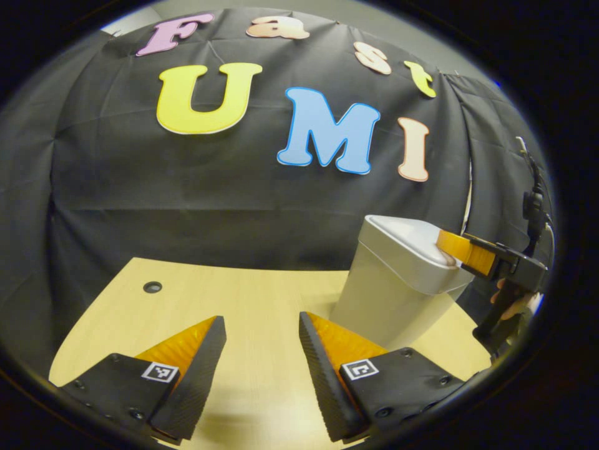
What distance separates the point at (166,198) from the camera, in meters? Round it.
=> Its depth is about 0.47 m.
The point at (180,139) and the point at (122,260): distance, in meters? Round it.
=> It's about 0.50 m.
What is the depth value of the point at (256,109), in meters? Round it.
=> Close to 0.47 m.
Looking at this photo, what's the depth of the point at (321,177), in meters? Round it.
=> Depth: 0.59 m.
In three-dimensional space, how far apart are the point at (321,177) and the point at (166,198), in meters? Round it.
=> Roughly 0.46 m in a straight line.
